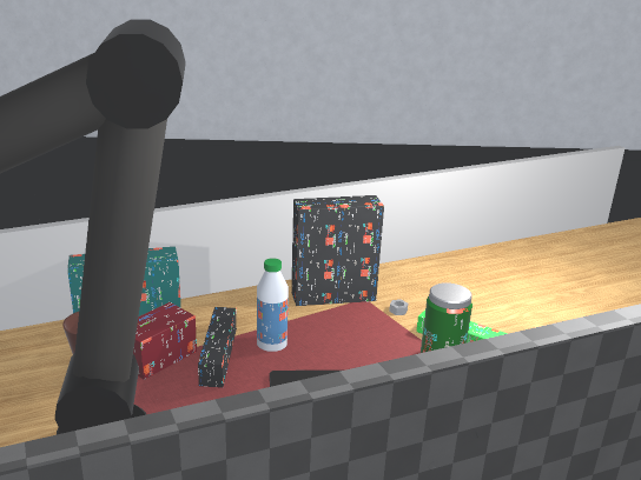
Less than 80 cm from the camera: is that where the jar near x=447, y=317 is? (yes/no)
No.
Less than 50 cm from the camera: is that where the box near x=164, y=339 is? (yes/no)
No.
Less than 200 cm from the camera: is that where the bottle near x=272, y=307 is? (yes/no)
Yes.
